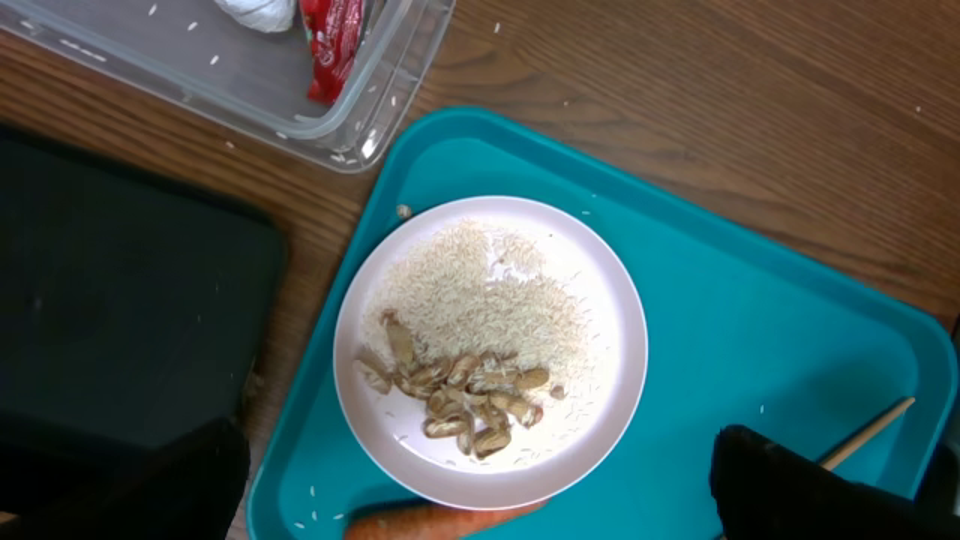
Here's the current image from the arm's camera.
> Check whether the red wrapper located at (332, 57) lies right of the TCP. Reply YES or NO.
NO
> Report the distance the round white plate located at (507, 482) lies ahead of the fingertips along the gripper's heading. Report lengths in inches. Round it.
~6 in
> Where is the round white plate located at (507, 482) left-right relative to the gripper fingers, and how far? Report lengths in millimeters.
17 mm to the right
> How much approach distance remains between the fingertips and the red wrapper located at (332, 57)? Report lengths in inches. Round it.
~8 in
